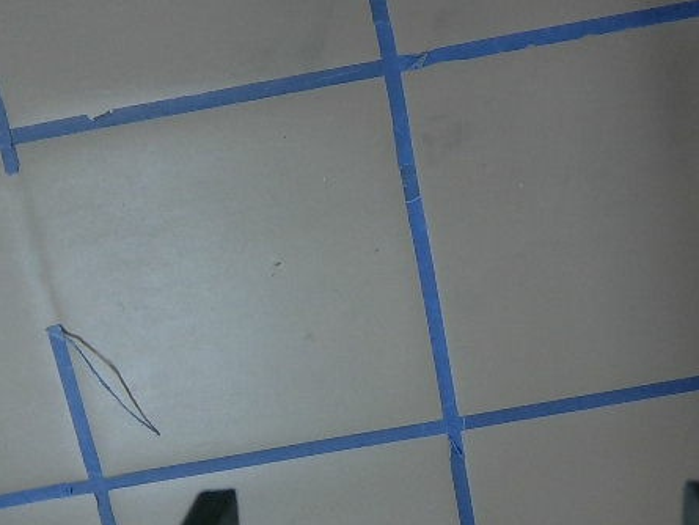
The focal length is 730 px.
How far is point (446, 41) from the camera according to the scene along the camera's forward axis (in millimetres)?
438

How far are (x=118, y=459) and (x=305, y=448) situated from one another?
12.8 cm

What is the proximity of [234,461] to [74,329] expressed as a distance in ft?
0.454

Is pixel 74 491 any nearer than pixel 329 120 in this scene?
No

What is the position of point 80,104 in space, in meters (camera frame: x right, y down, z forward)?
(-0.167, -0.099, 0.463)

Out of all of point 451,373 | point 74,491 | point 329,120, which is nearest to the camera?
point 329,120

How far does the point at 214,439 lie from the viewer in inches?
19.98

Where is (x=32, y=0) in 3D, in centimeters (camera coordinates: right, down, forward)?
(-19.2, -15.9, 45.1)

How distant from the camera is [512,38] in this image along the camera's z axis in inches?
17.12

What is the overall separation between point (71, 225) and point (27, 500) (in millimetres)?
199

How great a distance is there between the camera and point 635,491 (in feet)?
1.626

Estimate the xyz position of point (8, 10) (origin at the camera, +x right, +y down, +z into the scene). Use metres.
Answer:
(-0.207, -0.154, 0.453)

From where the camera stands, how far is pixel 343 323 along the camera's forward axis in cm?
48.3

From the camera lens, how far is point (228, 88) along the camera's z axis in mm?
455

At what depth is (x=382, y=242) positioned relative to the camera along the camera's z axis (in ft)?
1.539

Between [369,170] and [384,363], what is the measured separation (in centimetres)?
12.9

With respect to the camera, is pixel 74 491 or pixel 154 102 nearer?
pixel 154 102

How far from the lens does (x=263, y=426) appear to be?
0.503 m

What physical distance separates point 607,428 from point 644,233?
13.6 centimetres

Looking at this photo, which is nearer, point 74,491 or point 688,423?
point 688,423

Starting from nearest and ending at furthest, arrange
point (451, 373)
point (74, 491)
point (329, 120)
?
point (329, 120) < point (451, 373) < point (74, 491)

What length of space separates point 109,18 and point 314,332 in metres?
0.234

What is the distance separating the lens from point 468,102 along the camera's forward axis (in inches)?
17.53
